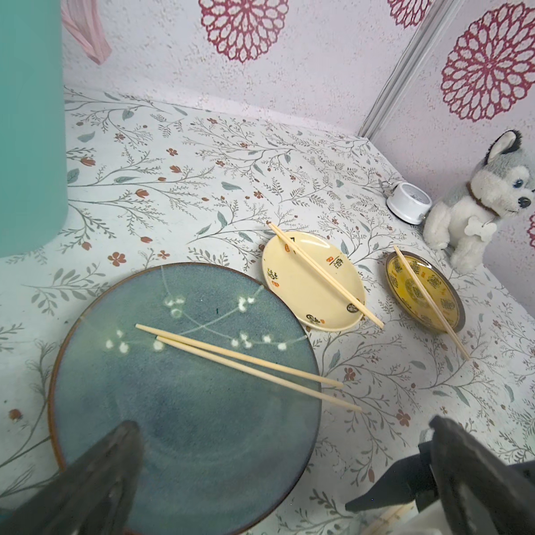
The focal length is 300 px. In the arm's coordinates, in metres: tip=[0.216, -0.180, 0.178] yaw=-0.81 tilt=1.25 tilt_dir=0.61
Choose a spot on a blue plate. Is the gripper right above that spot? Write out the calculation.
Blue plate: at (228, 428)
Going straight down, the gripper lands at: (202, 502)
Offset right in the picture ≈ 0.012 m
Offset up in the picture ≈ 0.046 m
Picture right, in the arm's axes = (cos(yaw), sin(yaw)) = (cos(-0.81), sin(-0.81)) = (0.689, -0.724)
Picture up, in the arm's axes = (-sin(yaw), cos(yaw)) = (0.724, 0.689)
Move = offset right · picture right + offset up · picture up = 0.012 · (0.689, -0.724) + 0.046 · (0.724, 0.689) = (0.042, 0.023) m
Goal = tip + move = (0.216, -0.180) + (0.042, 0.023) = (0.258, -0.157) m
Distance to move = √(0.042² + 0.023²) = 0.048 m
Lined up (within 0.02 m)? 0.048 ≥ 0.02, so no
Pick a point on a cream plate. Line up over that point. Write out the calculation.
Cream plate: at (317, 303)
Going straight down, the gripper lands at: (202, 502)
Offset right in the picture ≈ 0.104 m
Offset up in the picture ≈ 0.191 m
Picture right, in the arm's axes = (cos(yaw), sin(yaw)) = (cos(-0.81), sin(-0.81)) = (0.689, -0.724)
Picture up, in the arm's axes = (-sin(yaw), cos(yaw)) = (0.724, 0.689)
Move = offset right · picture right + offset up · picture up = 0.104 · (0.689, -0.724) + 0.191 · (0.724, 0.689) = (0.210, 0.056) m
Goal = tip + move = (0.216, -0.180) + (0.210, 0.056) = (0.426, -0.124) m
Distance to move = √(0.210² + 0.056²) = 0.217 m
Lined up to begin with (within 0.02 m)? 0.217 ≥ 0.02, so no
